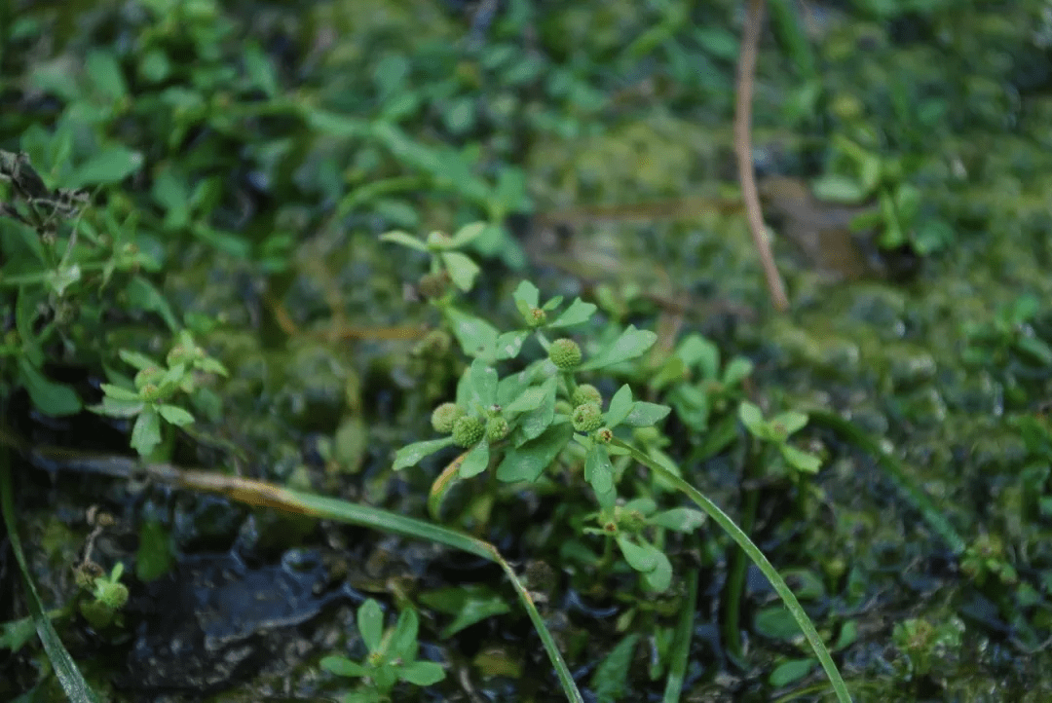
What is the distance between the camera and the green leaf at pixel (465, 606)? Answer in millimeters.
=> Its depth is about 166 millimeters.
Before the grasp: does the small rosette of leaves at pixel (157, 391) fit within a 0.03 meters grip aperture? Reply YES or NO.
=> YES.
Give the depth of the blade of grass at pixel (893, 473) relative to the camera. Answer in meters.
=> It's roughly 0.18 meters from the lens.
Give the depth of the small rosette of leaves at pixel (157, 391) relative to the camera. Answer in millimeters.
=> That's 159 millimeters.
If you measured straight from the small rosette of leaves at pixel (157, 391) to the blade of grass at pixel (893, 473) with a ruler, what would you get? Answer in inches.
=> Estimated: 4 inches.
